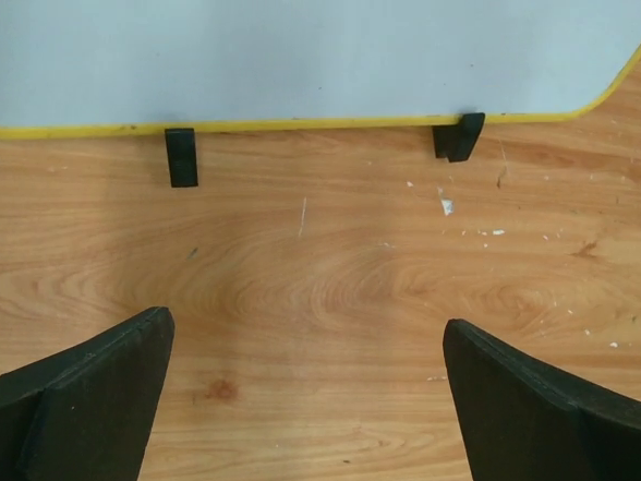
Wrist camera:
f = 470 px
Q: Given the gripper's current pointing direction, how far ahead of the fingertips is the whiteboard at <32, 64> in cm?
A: Roughly 9.1 cm.
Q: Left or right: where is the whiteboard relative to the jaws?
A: Left.
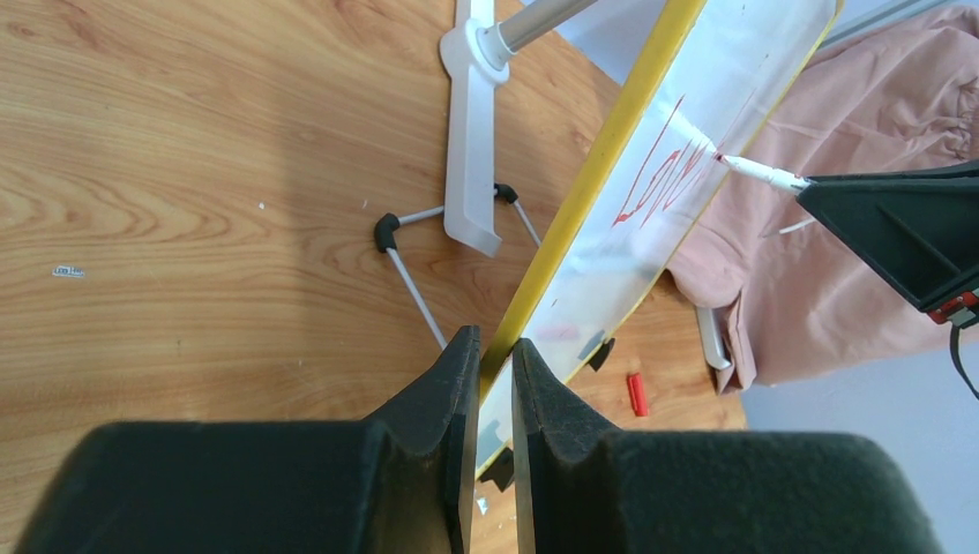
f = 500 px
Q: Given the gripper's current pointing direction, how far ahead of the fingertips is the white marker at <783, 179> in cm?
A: Roughly 13.6 cm.
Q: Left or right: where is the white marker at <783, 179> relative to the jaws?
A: Right.
